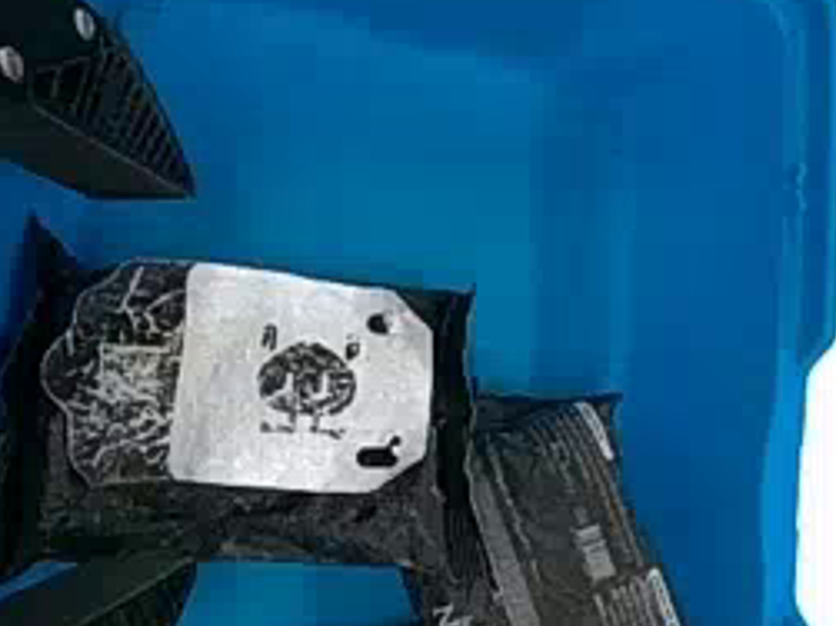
Left/right direction to push the blue bin @ (x=551, y=141) to the white label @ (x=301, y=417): left.
Toward the blue bin @ (x=551, y=141), the white label must move in the image in this vertical direction: up.
